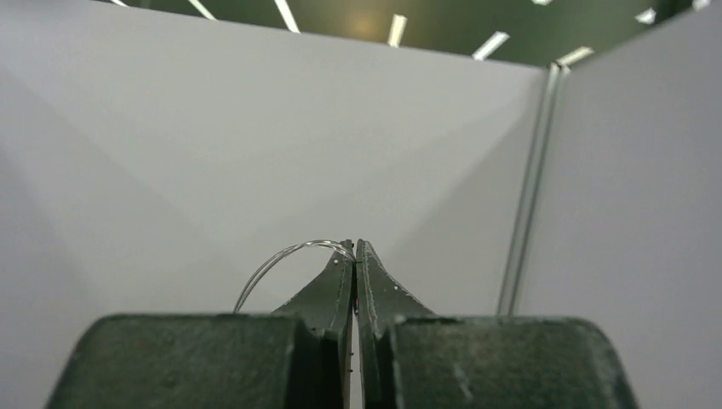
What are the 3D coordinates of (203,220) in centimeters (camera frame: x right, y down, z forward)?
(-29.8, 2.7, 70.3)

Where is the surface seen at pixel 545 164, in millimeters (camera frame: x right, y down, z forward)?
(334, -75, 658)

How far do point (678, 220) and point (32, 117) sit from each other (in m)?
1.033

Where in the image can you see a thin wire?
(294,248)

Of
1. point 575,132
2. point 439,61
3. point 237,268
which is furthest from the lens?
point 237,268

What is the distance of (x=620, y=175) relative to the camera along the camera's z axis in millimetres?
494

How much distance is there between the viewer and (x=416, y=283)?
2.311 ft

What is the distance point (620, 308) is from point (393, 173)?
397 millimetres

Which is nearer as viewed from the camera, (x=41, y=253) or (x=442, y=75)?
(x=442, y=75)

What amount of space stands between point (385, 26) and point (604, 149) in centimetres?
207.8

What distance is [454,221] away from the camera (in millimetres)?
692

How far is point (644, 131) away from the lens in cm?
46.5

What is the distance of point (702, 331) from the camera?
36.7cm

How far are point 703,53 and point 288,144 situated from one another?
23.25 inches

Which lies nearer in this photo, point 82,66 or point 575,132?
point 575,132

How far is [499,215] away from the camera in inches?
27.11

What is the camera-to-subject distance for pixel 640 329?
1.415ft

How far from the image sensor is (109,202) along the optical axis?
27.70 inches
